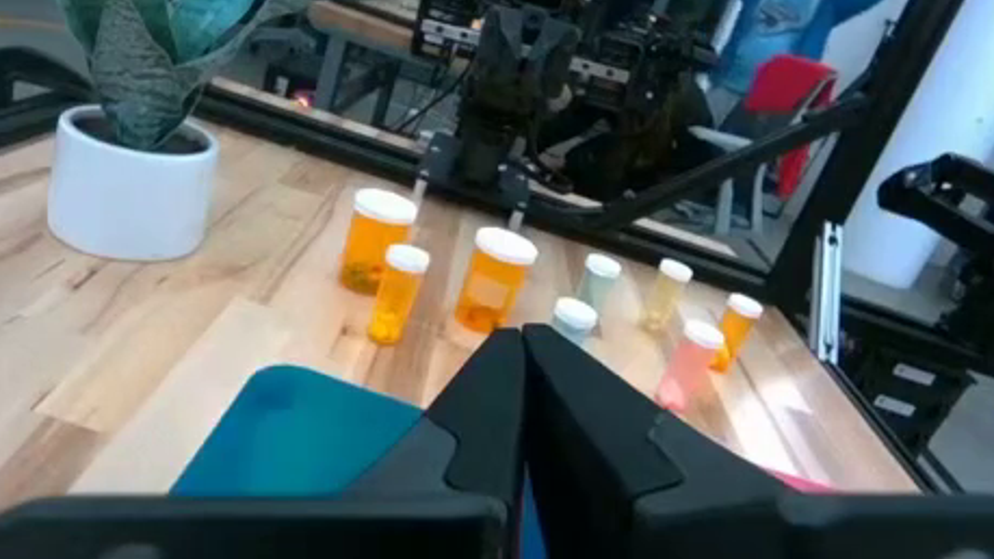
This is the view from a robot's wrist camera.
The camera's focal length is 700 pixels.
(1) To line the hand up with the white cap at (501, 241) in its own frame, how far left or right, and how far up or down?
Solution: It's 0.023 m to the right and 0.121 m down in the gripper's frame.
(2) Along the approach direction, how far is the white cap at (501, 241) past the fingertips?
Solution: 0.374 m more.
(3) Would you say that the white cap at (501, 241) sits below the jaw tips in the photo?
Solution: No.
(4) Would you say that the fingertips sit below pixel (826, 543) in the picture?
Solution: No.
